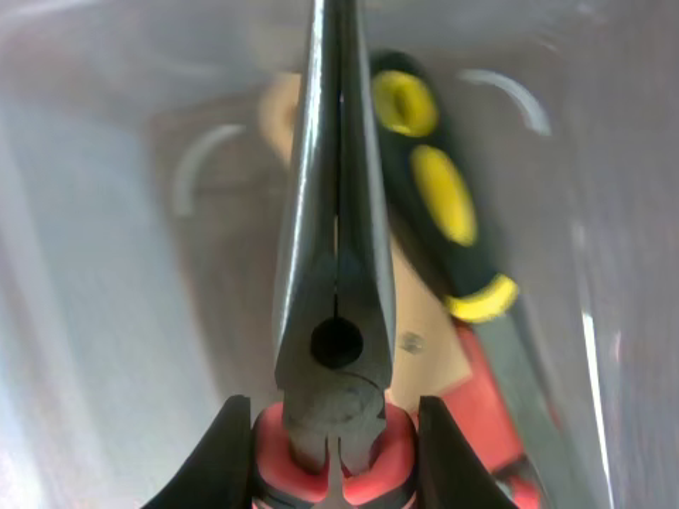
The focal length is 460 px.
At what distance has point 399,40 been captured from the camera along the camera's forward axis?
17.6 centimetres

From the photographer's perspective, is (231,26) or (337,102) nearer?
(337,102)

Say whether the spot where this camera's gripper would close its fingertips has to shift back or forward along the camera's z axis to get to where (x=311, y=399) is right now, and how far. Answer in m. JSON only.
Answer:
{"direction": "back", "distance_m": 0.021}

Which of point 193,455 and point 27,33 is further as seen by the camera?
point 27,33

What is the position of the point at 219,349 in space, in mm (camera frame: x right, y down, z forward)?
(-48, 38, 184)

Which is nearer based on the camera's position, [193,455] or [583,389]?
[193,455]

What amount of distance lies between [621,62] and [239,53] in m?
0.157

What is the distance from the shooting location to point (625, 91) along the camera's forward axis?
193mm

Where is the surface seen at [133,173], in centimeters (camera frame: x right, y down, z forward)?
(-7.7, -3.0, 17.0)

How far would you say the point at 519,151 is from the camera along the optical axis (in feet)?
0.623

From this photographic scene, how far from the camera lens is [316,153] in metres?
0.068

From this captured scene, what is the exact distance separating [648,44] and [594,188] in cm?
6.3

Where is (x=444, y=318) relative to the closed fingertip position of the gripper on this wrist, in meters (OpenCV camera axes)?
(0.043, -0.009, 0.084)

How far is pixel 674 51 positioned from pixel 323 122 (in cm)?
20.3

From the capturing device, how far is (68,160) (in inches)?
6.55

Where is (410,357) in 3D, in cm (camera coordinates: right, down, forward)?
(2.8, 4.0, 17.8)

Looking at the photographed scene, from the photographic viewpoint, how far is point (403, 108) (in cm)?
15.7

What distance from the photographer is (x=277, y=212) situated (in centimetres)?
17.9

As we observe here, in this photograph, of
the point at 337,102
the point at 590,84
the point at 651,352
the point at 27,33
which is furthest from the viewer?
the point at 651,352

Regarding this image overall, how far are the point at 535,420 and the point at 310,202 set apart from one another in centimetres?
18.4

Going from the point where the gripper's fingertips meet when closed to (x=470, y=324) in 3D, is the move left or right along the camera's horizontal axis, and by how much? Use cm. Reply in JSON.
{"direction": "right", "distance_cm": 5.4}

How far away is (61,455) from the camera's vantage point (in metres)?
0.181

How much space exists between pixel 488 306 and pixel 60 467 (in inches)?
7.19

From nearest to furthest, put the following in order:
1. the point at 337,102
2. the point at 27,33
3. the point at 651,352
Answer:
the point at 337,102, the point at 27,33, the point at 651,352

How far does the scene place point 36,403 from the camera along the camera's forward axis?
17.7 centimetres

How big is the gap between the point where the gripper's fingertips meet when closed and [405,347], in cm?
8.6
